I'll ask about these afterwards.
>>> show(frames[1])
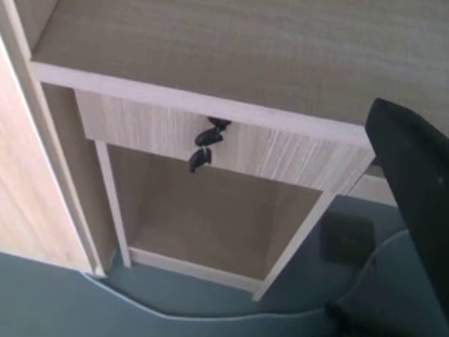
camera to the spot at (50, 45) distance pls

0.422 m

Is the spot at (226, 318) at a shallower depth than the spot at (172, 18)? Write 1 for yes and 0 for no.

0

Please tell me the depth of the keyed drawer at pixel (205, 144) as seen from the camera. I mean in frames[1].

0.465 m

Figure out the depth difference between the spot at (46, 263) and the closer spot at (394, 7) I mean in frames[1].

0.572 m

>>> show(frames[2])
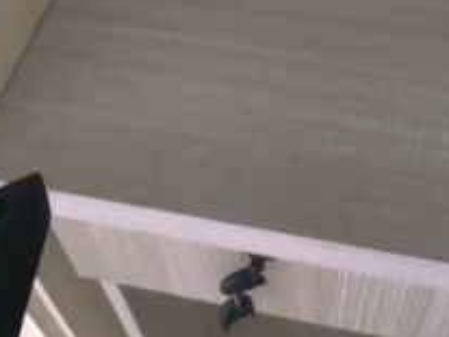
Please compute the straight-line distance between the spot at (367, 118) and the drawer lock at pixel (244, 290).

0.131 m

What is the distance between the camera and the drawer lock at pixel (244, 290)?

0.445 m

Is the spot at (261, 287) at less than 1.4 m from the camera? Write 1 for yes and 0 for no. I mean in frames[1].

1

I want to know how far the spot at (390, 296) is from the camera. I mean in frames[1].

1.124 m

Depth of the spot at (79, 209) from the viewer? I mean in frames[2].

0.422 m

